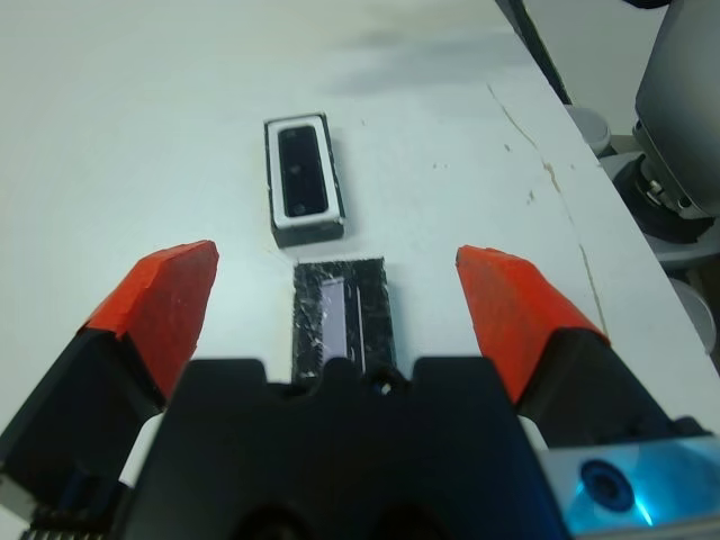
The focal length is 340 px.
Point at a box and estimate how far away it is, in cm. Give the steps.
Pixel: (304, 228)
Edges: (268, 185), (335, 174)
Span in pixels = √((335 − 268)² + (185 − 174)²) = 68 px
True span ≈ 5.0 cm
Depth = focal length × true span ÷ span in pixels = 340 × 5.0 ÷ 68 = 25.0 cm
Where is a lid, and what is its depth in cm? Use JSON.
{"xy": [336, 320], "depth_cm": 18.9}
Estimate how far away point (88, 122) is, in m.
0.346
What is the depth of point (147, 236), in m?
0.270
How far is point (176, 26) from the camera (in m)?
0.424
